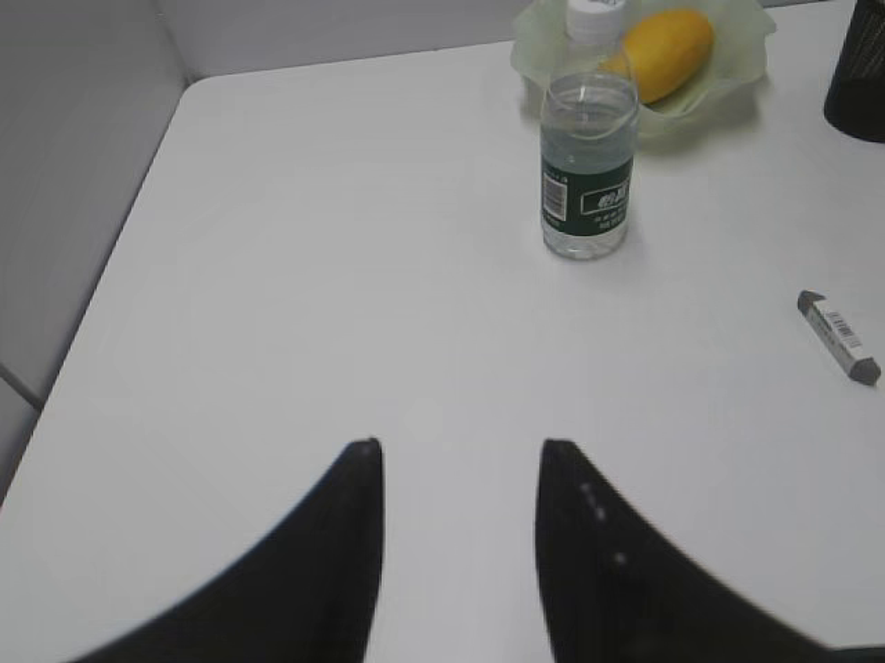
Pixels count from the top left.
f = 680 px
Reading the picture like a line of English text, which of the bottle at pixel <591, 100> or the rectangular eraser would you reach last?
The rectangular eraser.
If the gripper closed right now aiming at the rectangular eraser, on which side of the gripper, from the camera's view, would the rectangular eraser be left behind, left or right?
Right.
A stop to keep the bottle at pixel <591, 100> from being dragged toward the gripper should go on which side of the bottle at pixel <591, 100>, right or left, in the camera's view?
Left.
